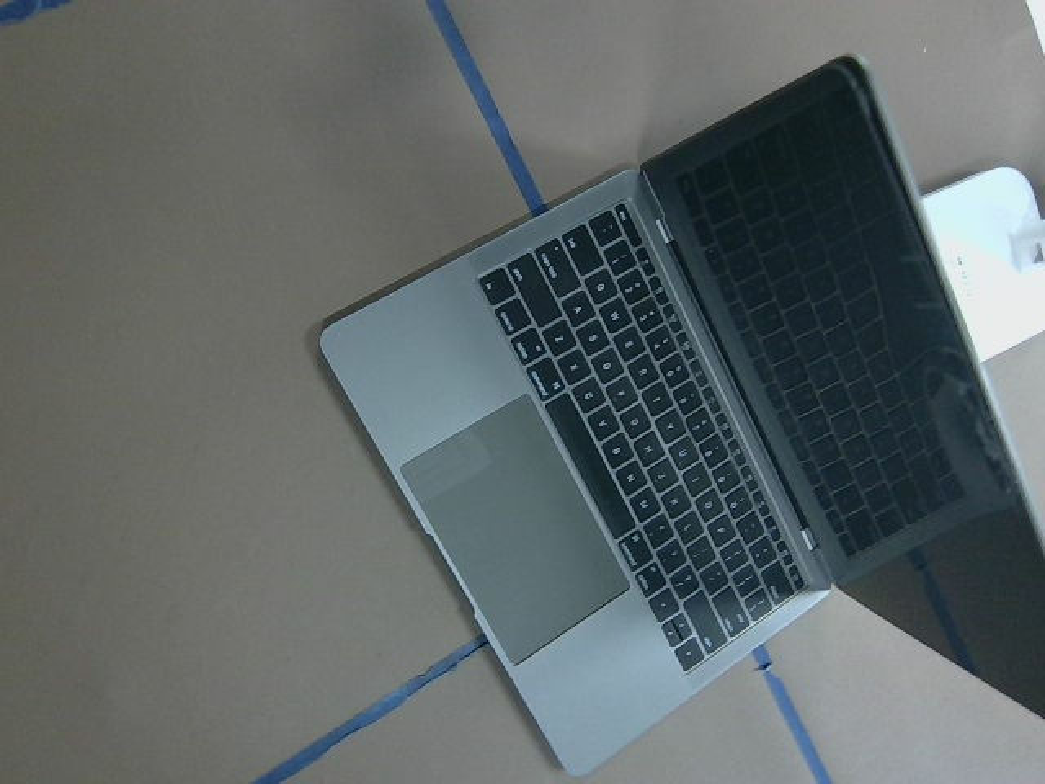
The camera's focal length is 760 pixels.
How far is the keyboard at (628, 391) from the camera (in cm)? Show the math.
Real span ≈ 27.5 cm
Endpoints: (550, 241), (750, 625)
Span in pixels = √((750 − 550)² + (625 − 241)²) = 433 px
Depth = focal length × real span / span in pixels = 760 × 27.5 / 433 = 48.3 cm
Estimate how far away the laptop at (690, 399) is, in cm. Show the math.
Real span ≈ 30.7 cm
Endpoints: (584, 192), (800, 615)
Span in pixels = √((800 − 584)² + (615 − 192)²) = 475 px
Depth = focal length × real span / span in pixels = 760 × 30.7 / 475 = 49.1 cm
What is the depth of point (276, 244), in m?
0.40
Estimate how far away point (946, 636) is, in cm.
40.5
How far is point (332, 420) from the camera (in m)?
0.41
